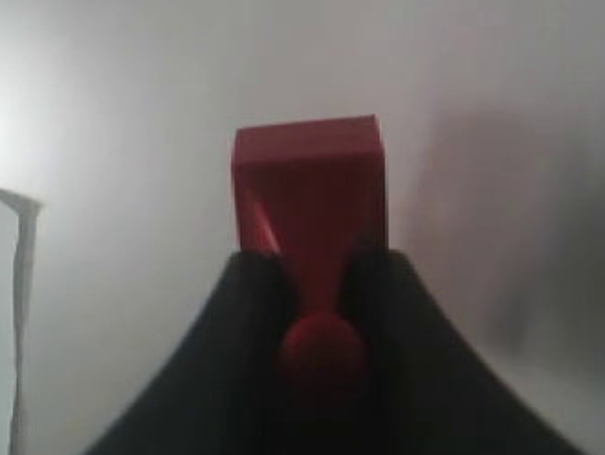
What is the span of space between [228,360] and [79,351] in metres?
0.128

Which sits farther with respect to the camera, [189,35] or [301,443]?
[189,35]

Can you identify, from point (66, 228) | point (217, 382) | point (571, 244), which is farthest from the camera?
point (66, 228)

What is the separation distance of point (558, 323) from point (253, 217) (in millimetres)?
54

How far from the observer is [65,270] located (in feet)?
0.691

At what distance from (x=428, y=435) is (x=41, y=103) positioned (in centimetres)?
15.9

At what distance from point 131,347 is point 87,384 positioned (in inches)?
0.72

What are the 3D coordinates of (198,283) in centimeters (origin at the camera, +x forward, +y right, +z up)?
(18.2, -2.1, -1.1)

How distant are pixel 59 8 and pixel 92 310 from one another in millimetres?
69

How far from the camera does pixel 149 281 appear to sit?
0.192 meters

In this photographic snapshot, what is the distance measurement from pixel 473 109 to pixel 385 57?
0.019 m

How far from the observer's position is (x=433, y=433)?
0.076 meters

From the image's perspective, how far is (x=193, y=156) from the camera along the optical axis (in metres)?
0.180

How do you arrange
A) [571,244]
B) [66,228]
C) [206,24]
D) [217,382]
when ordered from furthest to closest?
[66,228] → [206,24] → [571,244] → [217,382]

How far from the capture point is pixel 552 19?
13.1cm

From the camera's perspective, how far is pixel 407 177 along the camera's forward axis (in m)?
0.150

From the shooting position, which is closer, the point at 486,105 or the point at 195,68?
the point at 486,105

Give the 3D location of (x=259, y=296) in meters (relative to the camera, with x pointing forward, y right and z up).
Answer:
(0.101, -0.005, -0.007)

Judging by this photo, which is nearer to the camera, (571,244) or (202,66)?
(571,244)

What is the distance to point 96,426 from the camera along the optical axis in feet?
0.686

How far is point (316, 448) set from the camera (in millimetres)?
100

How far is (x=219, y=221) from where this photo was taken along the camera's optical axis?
0.582ft

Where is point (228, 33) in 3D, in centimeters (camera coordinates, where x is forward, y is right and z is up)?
(17.1, -1.4, 3.7)
